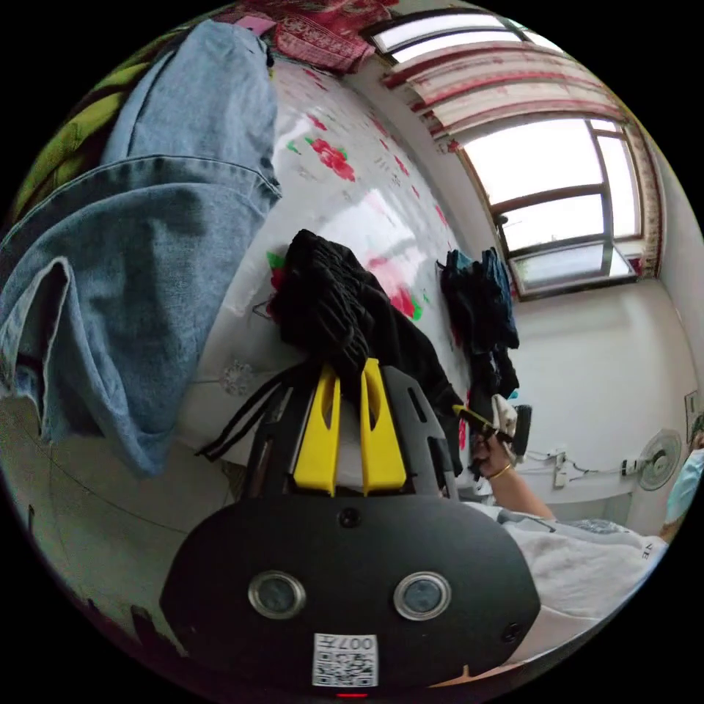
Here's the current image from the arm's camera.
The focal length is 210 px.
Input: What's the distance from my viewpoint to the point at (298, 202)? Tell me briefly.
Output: I'd say 0.286 m.
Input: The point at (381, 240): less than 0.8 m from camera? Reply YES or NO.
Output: YES
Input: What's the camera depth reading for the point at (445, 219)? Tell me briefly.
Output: Somewhere near 1.430 m.
